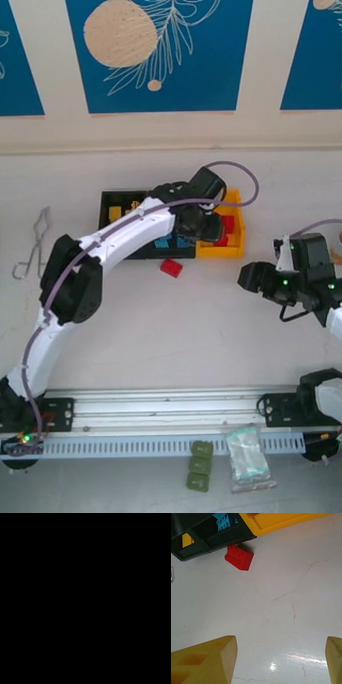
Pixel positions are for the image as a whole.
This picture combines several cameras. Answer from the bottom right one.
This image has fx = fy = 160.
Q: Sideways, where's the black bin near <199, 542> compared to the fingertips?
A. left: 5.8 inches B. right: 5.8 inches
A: A.
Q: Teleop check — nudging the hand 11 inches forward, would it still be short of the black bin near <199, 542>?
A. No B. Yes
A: A.
